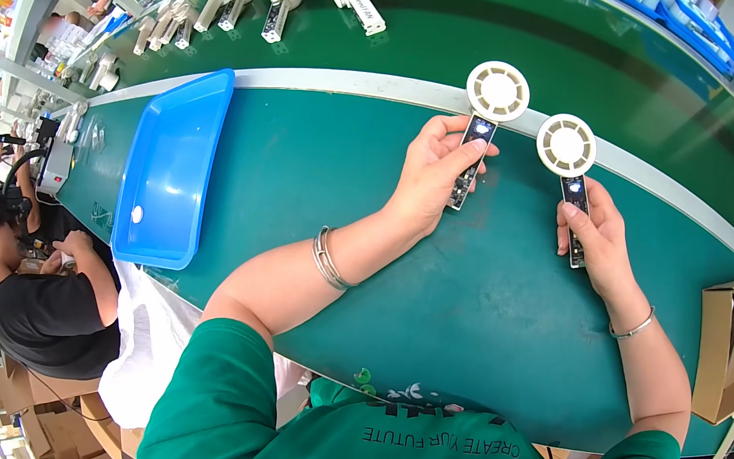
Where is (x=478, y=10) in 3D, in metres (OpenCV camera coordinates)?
(0.587, -1.215, 1.242)

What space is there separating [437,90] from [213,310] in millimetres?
369

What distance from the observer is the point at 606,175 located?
279 millimetres

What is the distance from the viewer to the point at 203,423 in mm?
142

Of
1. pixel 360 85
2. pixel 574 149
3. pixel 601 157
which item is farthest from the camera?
pixel 360 85

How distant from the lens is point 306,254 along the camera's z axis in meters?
0.30

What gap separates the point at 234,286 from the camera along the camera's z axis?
29.2 cm

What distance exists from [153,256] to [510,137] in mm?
565

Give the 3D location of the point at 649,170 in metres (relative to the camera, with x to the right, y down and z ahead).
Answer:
(0.387, -0.096, 0.271)

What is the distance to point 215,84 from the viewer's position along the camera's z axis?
419 millimetres

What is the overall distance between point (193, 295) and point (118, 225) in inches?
9.82

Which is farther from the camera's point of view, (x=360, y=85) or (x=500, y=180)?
(x=360, y=85)

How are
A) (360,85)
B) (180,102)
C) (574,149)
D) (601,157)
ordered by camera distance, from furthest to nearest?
(180,102) > (360,85) > (601,157) > (574,149)

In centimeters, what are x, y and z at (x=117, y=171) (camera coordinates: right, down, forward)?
(-58.9, -15.4, 52.0)

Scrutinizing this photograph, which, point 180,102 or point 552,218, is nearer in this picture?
point 552,218

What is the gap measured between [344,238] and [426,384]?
0.18 meters

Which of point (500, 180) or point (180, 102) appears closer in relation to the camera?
point (500, 180)

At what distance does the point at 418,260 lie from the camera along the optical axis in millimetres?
322

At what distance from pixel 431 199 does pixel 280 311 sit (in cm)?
18.3

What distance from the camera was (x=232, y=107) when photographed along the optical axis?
0.44 meters

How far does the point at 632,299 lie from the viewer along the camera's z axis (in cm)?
20.5

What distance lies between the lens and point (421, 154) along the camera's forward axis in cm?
27.8

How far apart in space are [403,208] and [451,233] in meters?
0.08
